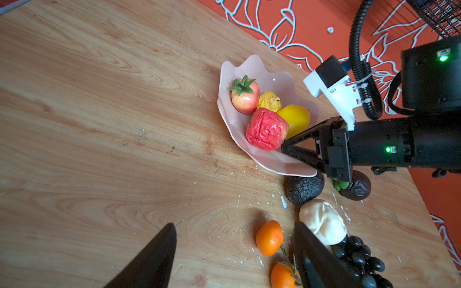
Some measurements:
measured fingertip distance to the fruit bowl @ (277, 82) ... 35.1 centimeters
